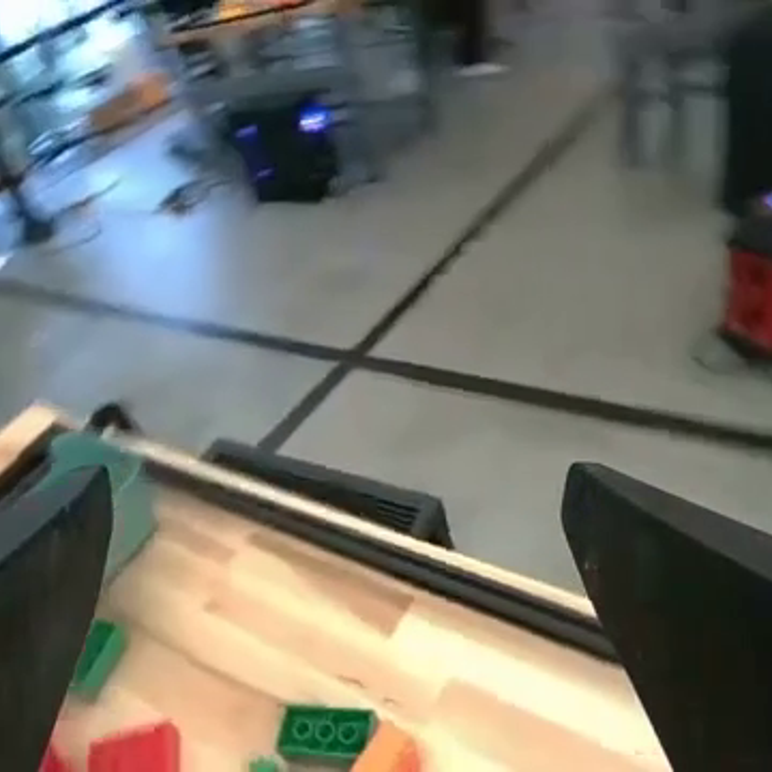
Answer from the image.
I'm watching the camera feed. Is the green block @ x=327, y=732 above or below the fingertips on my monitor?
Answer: In the frame, the green block @ x=327, y=732 is below the fingertips.
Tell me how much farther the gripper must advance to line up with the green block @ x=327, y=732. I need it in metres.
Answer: 0.254 metres from the fingertips.
